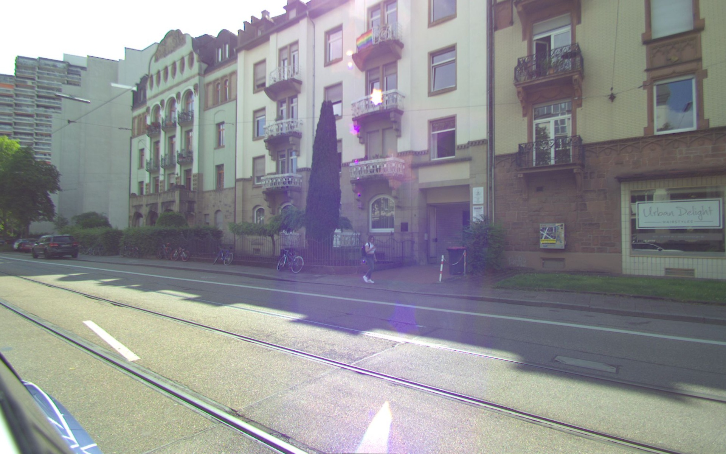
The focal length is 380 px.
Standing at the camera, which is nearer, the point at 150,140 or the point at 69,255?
the point at 69,255

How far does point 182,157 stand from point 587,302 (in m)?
32.5

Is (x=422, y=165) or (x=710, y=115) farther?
(x=422, y=165)

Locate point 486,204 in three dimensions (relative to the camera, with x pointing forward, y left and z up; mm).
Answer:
(17264, -5908, 928)

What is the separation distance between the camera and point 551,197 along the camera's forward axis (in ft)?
51.8

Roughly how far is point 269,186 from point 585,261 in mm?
18383

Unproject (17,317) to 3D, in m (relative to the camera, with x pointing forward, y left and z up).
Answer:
(7.01, 6.31, -1.66)

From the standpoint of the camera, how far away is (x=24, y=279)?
44.7 feet

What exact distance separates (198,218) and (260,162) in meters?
8.41

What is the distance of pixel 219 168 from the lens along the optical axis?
31850 mm

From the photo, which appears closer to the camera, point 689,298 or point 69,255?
point 689,298

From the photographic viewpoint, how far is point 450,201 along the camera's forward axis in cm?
1928

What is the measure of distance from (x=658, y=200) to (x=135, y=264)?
26.4 meters

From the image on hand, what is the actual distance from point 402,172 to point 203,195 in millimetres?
20134

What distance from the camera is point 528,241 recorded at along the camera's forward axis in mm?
16304

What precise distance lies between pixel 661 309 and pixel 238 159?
88.9 feet

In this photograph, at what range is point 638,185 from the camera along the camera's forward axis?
45.9ft

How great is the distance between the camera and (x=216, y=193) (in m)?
31.3

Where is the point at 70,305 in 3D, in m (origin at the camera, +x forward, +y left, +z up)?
(8.31, 6.32, -1.69)

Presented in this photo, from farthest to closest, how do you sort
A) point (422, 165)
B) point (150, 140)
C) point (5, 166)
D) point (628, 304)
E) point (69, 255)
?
1. point (5, 166)
2. point (150, 140)
3. point (69, 255)
4. point (422, 165)
5. point (628, 304)

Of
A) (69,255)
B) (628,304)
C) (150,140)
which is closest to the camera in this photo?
(628,304)

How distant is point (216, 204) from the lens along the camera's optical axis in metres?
31.2

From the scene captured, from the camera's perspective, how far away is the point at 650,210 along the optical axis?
45.2 feet
